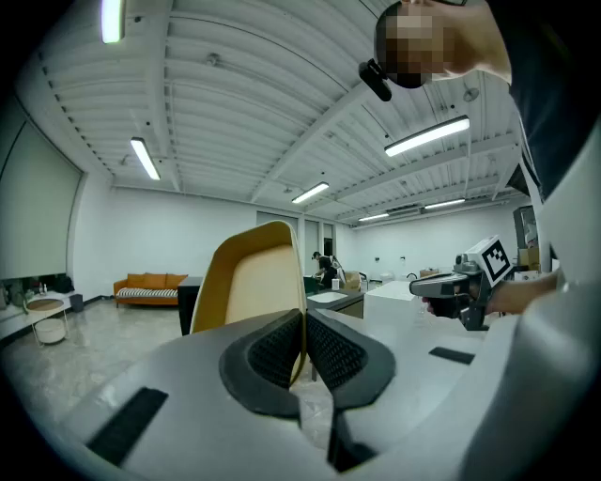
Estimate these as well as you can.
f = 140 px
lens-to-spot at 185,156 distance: 192 centimetres.
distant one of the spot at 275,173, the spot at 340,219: The spot at 340,219.
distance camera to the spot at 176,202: 276 centimetres.
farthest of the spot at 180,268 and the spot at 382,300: The spot at 180,268.
